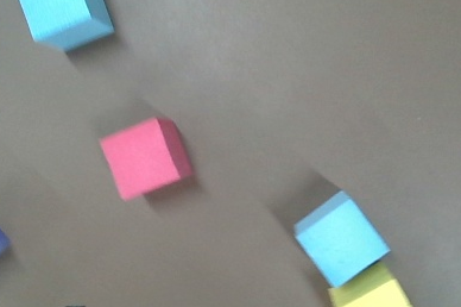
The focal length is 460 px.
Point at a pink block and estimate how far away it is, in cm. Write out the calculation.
Location: (146, 155)
Edges: (111, 170), (182, 142)
Size in pixels = sqrt((182 - 111)**2 + (170 - 142)**2) = 76 px
True size ~ 7.5 cm
Depth = focal length * true size / size in pixels = 460 * 7.5 / 76 = 45.4 cm
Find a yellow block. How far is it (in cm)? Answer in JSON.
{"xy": [373, 289], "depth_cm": 41.4}
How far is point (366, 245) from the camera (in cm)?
41.4
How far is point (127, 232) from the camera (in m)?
0.491
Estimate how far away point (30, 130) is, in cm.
49.2
